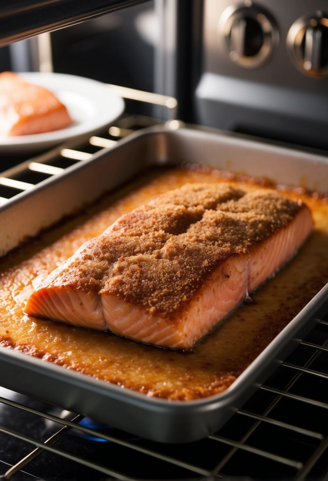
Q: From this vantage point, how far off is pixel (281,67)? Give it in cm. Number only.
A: 80.8
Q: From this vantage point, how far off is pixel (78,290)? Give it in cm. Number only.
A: 63.0
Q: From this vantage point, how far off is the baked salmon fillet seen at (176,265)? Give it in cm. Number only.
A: 64.2
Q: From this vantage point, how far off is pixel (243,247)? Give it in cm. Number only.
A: 67.2
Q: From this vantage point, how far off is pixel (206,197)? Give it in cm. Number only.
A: 73.6
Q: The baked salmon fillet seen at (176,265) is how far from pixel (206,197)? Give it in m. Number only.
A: 0.107
